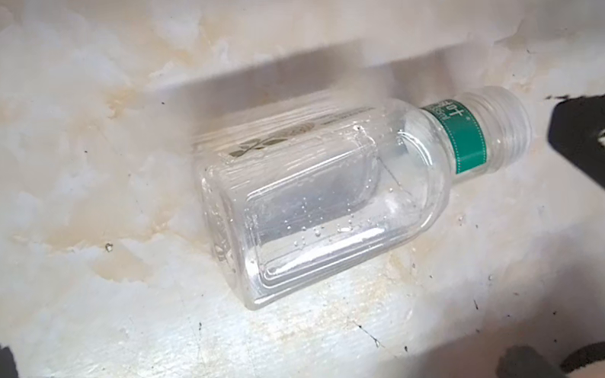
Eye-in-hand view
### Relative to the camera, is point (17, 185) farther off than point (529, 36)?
no

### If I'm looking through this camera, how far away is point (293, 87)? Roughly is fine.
The distance from the camera to point (293, 87) comes out to 263 mm.

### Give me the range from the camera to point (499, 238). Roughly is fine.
The depth of point (499, 238) is 327 mm.

